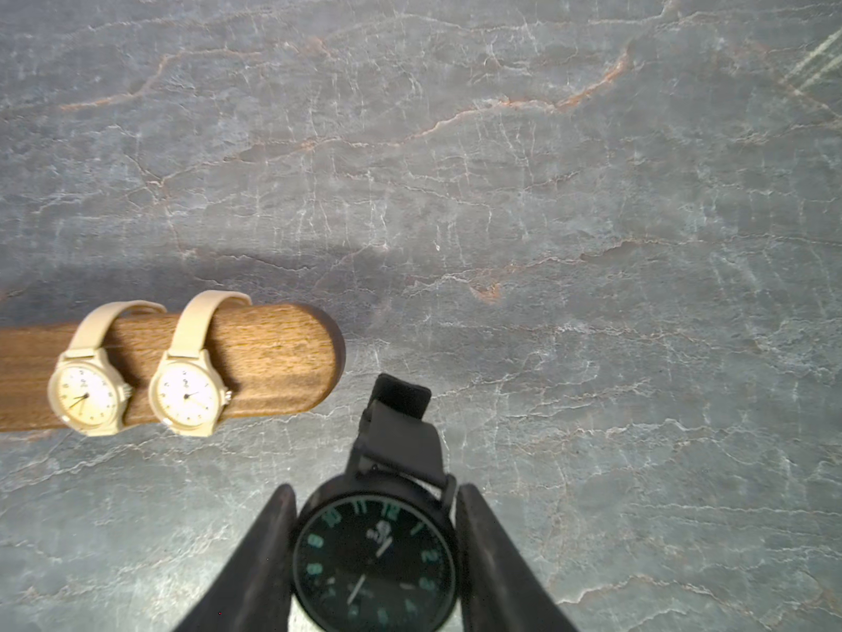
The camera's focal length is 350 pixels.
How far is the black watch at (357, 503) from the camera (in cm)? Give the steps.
Physical span: about 3.3 cm
Edge pixels: (305, 504), (452, 502)
Span in the image = sqrt((452 - 305)^2 + (504 - 502)^2) = 147 px
Distance = focal length * physical span / span in the image = 350 * 3.3 / 147 = 7.9 cm
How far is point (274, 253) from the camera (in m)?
0.266
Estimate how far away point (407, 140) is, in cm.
28.0
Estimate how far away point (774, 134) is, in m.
0.258
